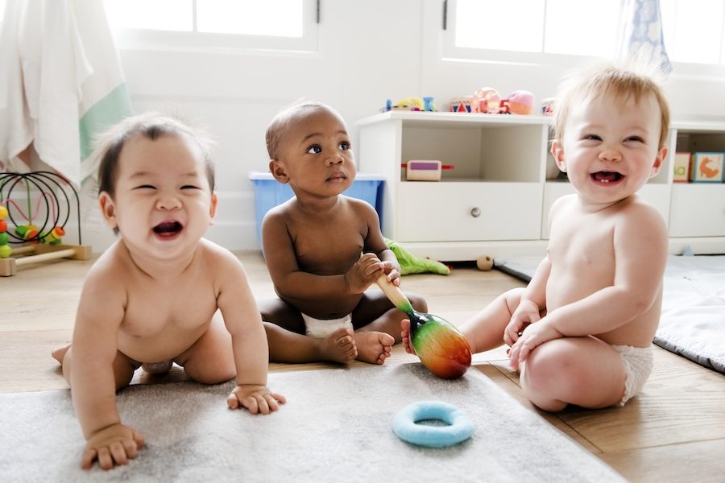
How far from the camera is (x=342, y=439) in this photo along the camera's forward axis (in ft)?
2.13

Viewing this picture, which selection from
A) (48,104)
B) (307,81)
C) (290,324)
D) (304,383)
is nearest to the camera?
(304,383)

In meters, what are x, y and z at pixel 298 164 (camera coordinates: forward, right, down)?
(0.95, -0.11, -0.13)

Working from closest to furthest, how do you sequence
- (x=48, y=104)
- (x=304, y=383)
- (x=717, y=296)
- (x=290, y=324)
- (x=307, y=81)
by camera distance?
(x=304, y=383), (x=290, y=324), (x=717, y=296), (x=48, y=104), (x=307, y=81)

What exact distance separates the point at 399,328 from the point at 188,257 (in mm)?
455

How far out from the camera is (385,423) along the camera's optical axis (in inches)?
27.2

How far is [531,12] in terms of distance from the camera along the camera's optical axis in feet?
7.57

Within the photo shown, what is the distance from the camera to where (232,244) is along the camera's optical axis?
2121 mm

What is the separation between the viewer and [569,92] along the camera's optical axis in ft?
2.75

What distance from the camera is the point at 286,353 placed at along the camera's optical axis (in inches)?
36.9

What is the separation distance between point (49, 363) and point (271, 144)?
0.52m

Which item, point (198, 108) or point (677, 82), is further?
point (677, 82)

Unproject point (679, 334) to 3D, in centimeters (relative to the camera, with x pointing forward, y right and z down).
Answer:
(103, 58, 17)

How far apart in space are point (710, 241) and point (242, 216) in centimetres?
171

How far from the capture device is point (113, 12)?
6.46ft

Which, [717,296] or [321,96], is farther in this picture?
[321,96]

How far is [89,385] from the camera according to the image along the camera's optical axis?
0.63 metres

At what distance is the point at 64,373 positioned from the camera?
2.63 feet

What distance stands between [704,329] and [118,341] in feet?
3.35

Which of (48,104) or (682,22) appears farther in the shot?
(682,22)

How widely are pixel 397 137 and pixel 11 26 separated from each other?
1278mm

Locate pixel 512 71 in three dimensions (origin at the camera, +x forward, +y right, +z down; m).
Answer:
(2.27, 0.61, -0.69)

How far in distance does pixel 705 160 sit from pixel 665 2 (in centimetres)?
82
